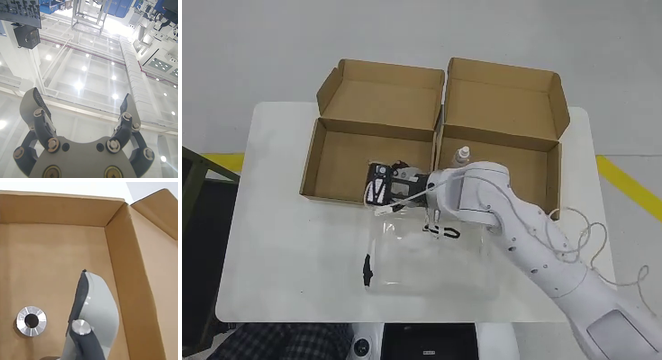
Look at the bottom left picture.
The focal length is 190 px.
measured depth of the surface at column 94, row 224 (cm) = 37.4
the silver metal bushing at column 31, row 321 distance to camera (cm) = 25.8
camera range to the surface at column 153, row 335 (cm) = 27.4
further back: the surface at column 24, row 257 or the surface at column 127, row 193 = surface at column 127, row 193
the silver metal bushing at column 31, row 321 distance from the surface at column 95, row 222 (cm) = 21.9
the surface at column 169, row 285 camera range (cm) = 34.5
